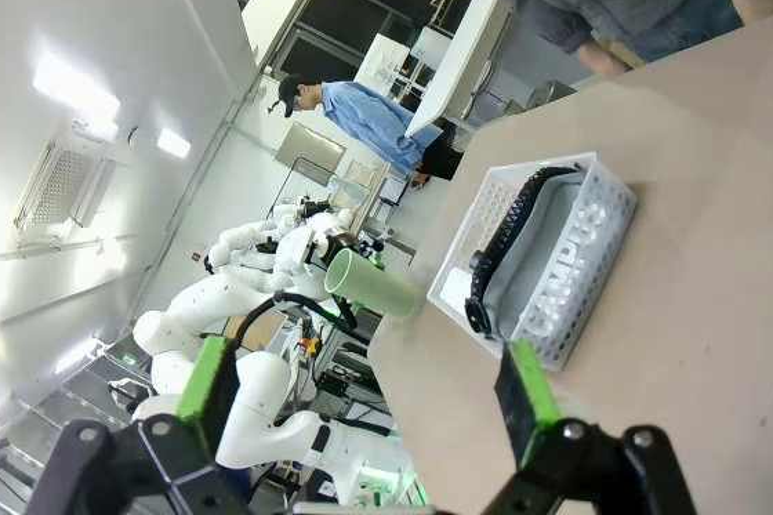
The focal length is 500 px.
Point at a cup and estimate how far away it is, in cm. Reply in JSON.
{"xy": [354, 279], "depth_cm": 88.4}
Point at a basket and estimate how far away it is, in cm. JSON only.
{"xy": [562, 300], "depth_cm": 43.0}
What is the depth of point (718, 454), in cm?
21.1
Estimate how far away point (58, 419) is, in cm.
339.3
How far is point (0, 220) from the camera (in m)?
2.210
